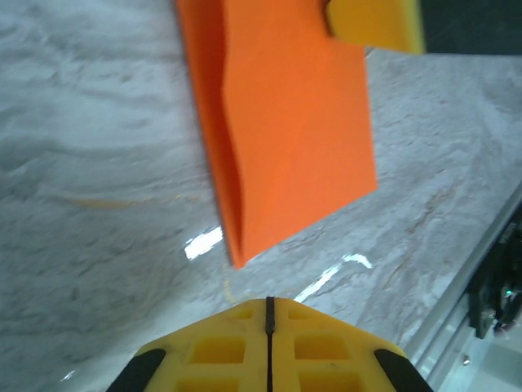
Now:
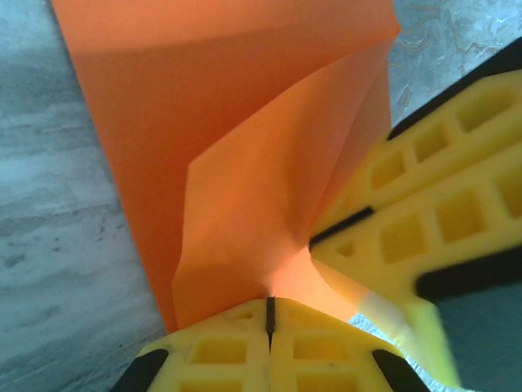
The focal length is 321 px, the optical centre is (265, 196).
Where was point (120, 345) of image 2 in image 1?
[182, 165]
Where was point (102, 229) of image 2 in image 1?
[176, 73]
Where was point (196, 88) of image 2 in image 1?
out of view
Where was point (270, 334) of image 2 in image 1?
on the gripper
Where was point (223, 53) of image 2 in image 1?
out of view
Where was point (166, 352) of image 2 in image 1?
on the gripper
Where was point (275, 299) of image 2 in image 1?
on the gripper
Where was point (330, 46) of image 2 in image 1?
out of view
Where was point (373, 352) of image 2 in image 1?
on the gripper
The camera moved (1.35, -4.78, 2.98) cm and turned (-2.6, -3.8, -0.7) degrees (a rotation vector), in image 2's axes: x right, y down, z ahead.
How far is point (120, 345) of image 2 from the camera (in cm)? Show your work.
In image 1: (182, 165)
Lens distortion: small
With the camera's turn undone = (182, 165) rotated by (2.6, 3.8, 0.7) degrees = (204, 150)
Disparity in y = 150 − 345 = -195 px
Pixels from centre = 150 − 196 = -46 px
Depth = (focal length × move down − pixels from centre × move ahead) ÷ disparity = (321 × (-4.78) − (-46) × 2.98) ÷ (-195) = (-1534.38 − (-137.08)) ÷ (-195) = -1397.3 ÷ (-195) = 7.2 cm
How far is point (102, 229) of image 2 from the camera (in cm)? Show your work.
In image 1: (176, 73)
Lens distortion: small
With the camera's turn undone = (176, 73) rotated by (2.6, 3.8, 0.7) degrees = (199, 57)
Disparity in y = 57 − 229 = -172 px
Pixels from centre = 57 − 196 = -139 px
Depth = (focal length × move down − pixels from centre × move ahead) ÷ disparity = (321 × (-4.78) − (-139) × 2.98) ÷ (-172) = (-1534.38 − (-414.22)) ÷ (-172) = -1120.16 ÷ (-172) = 6.5 cm
